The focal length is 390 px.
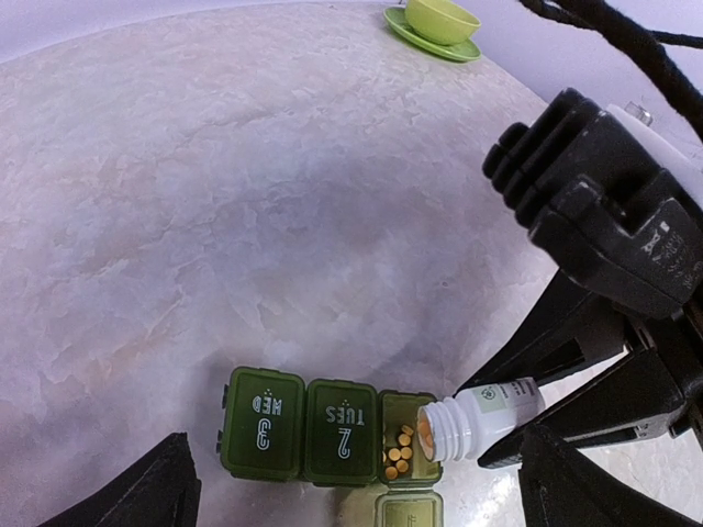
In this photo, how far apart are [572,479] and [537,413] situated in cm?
6.6

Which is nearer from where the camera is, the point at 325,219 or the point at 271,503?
the point at 271,503

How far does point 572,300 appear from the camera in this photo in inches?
4.65

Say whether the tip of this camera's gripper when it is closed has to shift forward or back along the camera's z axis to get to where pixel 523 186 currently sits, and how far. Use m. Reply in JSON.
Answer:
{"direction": "back", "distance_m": 0.037}

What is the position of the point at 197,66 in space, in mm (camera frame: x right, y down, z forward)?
(-132, -168, 282)

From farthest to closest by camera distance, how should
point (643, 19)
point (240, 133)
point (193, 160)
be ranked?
point (643, 19), point (240, 133), point (193, 160)

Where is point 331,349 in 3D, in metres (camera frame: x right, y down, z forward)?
(-0.010, 0.040, 0.180)

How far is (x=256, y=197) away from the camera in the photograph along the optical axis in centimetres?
21.9

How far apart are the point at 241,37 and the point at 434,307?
1.045ft

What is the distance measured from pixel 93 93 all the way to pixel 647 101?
0.70m

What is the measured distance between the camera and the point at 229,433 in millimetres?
121

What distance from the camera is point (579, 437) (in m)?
0.10

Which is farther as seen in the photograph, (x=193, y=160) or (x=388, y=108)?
(x=388, y=108)

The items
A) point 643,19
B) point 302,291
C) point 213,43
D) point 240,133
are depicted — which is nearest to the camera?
point 302,291

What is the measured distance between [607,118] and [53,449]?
0.20 metres

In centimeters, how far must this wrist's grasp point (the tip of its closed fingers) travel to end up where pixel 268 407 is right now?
4.8

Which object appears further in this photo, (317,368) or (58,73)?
(58,73)

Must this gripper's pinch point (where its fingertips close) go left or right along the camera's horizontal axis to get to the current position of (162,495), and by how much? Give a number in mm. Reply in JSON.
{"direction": "left", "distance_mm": 48}

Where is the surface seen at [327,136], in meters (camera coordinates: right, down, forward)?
(-0.018, -0.093, 0.273)

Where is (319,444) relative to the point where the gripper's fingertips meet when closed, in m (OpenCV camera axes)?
(-0.013, 0.014, 0.035)

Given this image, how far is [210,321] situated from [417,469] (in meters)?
0.11

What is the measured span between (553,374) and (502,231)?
15.2cm

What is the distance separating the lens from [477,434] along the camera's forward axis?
0.12 meters

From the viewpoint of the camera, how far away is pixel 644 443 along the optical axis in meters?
0.20

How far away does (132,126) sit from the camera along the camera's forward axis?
8.73 inches

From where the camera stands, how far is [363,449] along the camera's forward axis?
13.3cm

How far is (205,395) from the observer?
14.9cm
